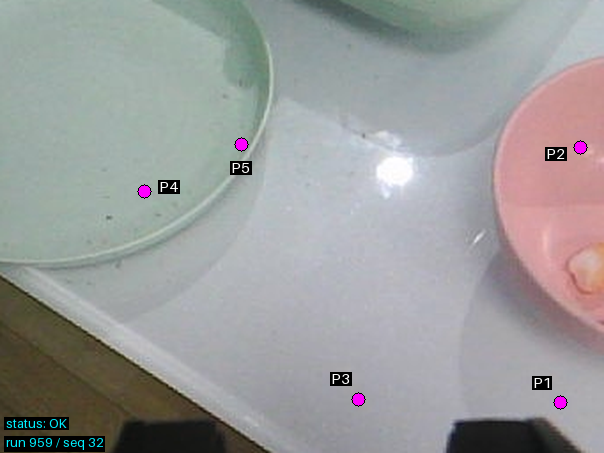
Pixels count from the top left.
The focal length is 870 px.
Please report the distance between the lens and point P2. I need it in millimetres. 369 millimeters.
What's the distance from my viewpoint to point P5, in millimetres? 394 millimeters.
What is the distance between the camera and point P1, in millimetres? 344 millimeters.
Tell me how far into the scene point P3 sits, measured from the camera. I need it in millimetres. 345 millimeters.
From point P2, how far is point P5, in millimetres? 147 millimeters.
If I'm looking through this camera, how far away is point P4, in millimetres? 385 millimeters.
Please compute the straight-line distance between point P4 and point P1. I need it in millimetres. 196 millimeters.
